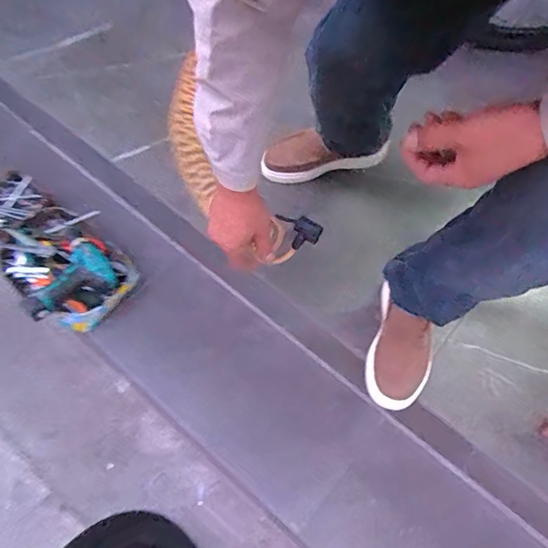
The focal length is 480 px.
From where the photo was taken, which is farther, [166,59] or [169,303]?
[166,59]

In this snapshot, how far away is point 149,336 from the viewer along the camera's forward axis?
3.571ft

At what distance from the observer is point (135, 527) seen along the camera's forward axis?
0.665 m

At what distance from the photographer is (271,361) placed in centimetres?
108.6

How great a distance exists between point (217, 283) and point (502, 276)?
0.714 metres

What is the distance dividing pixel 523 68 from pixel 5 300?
4.771 feet

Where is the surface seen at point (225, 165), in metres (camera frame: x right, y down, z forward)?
(-0.060, -0.132, 0.587)

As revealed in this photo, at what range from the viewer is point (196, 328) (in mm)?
1116

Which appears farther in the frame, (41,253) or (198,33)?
(41,253)

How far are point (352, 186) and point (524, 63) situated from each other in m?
0.573

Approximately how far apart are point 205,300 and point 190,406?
0.817 ft

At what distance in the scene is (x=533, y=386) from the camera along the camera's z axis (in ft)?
2.885

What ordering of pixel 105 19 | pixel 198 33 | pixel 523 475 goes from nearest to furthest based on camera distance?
pixel 198 33 < pixel 523 475 < pixel 105 19

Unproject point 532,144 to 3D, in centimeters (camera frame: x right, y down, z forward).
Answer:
(22.8, -11.4, 44.3)

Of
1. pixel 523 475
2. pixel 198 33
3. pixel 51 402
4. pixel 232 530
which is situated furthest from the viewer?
pixel 51 402

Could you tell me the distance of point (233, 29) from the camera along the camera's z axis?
1.498ft

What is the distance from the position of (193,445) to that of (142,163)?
2.225ft

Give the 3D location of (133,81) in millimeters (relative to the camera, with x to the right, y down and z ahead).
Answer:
(-403, -549, 1366)

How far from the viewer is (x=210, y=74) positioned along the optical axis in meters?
0.488

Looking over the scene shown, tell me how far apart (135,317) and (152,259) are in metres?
0.144

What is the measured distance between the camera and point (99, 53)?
51.07 inches

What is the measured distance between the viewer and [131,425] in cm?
110.1

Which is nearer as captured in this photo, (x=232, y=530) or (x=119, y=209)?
(x=232, y=530)
